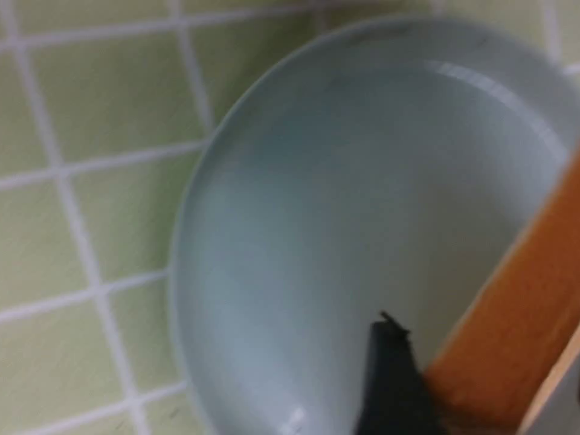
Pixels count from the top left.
[INFO] depth reading for point (304, 101) (cm): 18.0
[INFO] point (535, 93) depth (cm): 21.4
[INFO] point (228, 65) or point (435, 338) farther away: point (435, 338)
[INFO] point (353, 293) camera distance (cm): 19.2
[INFO] camera range gap point (97, 384) over point (514, 401) (cm): 7.5
[INFO] measured distance point (97, 384) to point (353, 293) (cm): 8.9
[INFO] spatial distance point (304, 101) to point (514, 401) (cm): 11.6
